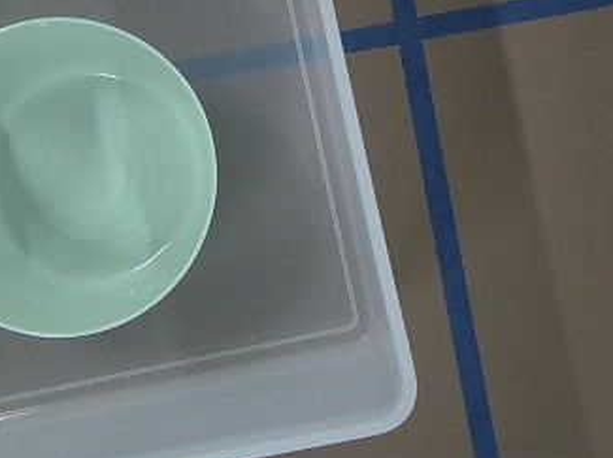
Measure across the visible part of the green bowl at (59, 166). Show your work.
True size ≈ 11.9 cm
Opposite edges: (59, 19), (59, 336)
Size in the image = 336 - 19 = 317 px
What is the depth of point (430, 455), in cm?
36.3
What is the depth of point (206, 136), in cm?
33.0
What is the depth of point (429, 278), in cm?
36.6
